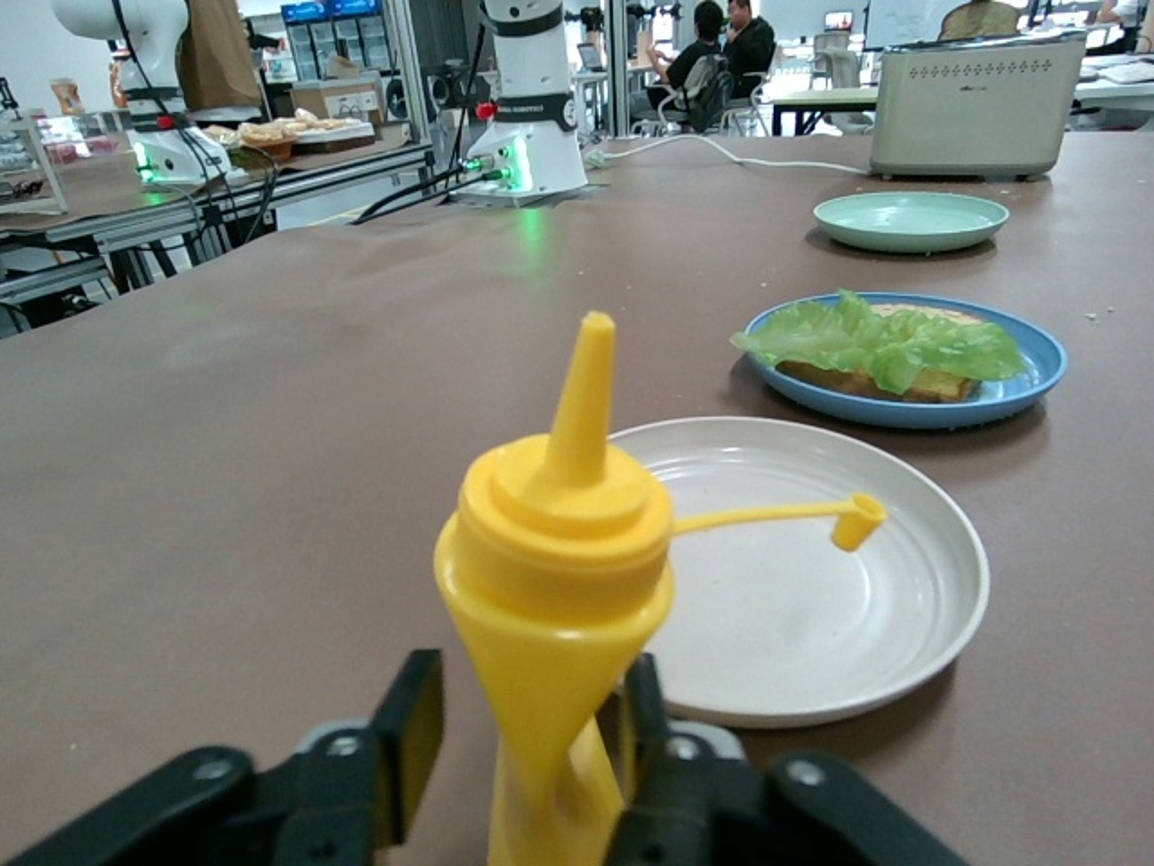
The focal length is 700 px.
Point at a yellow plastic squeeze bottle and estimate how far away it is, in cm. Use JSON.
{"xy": [554, 578], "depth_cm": 11.2}
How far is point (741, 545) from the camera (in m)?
0.326
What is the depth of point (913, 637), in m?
0.260
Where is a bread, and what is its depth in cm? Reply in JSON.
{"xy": [934, 386], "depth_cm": 41.6}
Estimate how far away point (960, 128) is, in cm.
101.2
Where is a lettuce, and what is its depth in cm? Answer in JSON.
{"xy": [842, 334], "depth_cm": 44.5}
